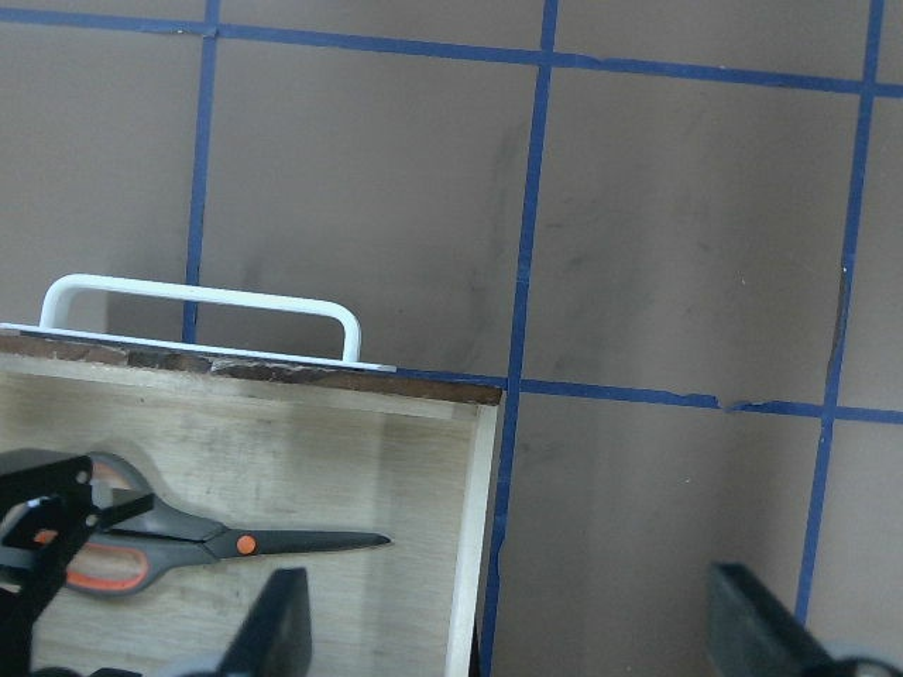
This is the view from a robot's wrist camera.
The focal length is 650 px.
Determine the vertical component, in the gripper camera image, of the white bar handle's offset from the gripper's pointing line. The TCP, moving up or down in the tool frame to center on the white bar handle, needs to go 2.4 inches up.
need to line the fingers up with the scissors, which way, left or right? Compared with the jaws, the scissors is off to the left.
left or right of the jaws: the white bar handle Measured against the claw, the white bar handle lies left.
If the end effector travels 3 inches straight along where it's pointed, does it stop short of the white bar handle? yes
